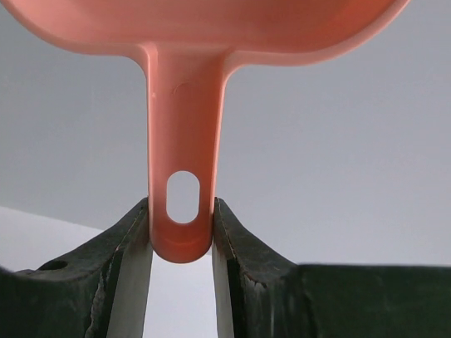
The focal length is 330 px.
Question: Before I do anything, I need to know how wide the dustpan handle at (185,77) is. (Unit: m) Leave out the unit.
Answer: 0.025

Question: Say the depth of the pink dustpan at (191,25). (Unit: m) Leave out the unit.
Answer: 0.126

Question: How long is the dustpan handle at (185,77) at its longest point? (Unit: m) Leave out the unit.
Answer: 0.084

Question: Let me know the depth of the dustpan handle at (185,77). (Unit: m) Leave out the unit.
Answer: 0.112

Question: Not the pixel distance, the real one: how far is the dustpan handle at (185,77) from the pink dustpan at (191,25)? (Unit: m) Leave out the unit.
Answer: 0.028

